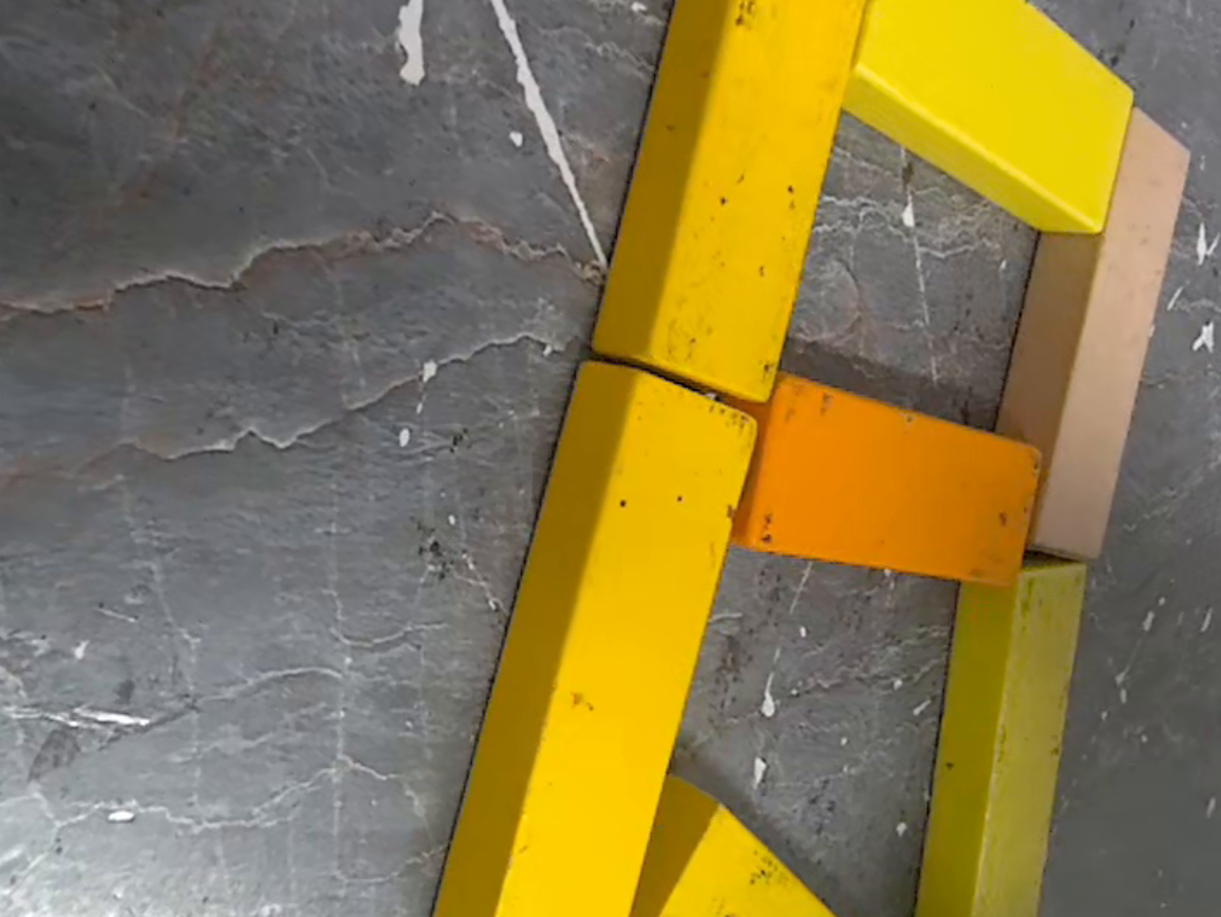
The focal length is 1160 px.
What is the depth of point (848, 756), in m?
0.24
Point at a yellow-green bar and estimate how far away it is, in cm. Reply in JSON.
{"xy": [1000, 772], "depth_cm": 24.9}
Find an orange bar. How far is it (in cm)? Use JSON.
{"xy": [881, 502], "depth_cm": 21.3}
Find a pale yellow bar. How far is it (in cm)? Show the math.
Location: (988, 89)
Edges: (934, 166), (1033, 5)
Size in pixels = √((1033 - 934)² + (166 - 5)²) = 189 px
Real size ≈ 3.4 cm
Depth = focal length × real size / size in pixels = 1160 × 3.4 / 189 = 20.9 cm
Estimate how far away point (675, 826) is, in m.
0.20
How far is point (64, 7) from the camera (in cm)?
13.3
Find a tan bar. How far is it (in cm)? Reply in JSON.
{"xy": [1097, 339], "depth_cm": 24.8}
